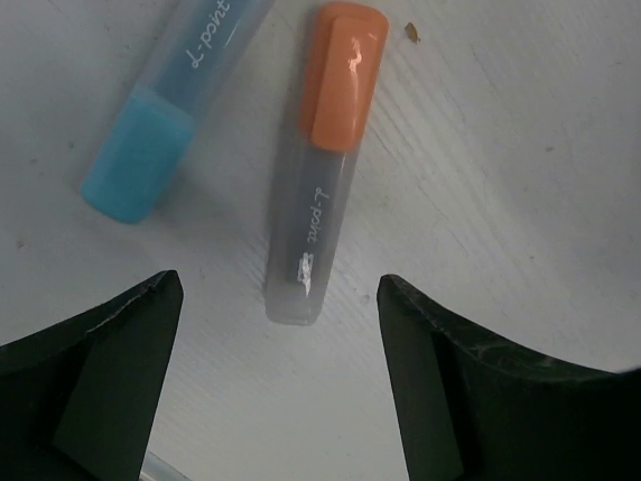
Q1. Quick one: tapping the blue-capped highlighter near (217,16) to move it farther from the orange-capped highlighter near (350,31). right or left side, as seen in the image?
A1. right

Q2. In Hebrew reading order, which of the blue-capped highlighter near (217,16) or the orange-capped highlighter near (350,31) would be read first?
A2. the orange-capped highlighter

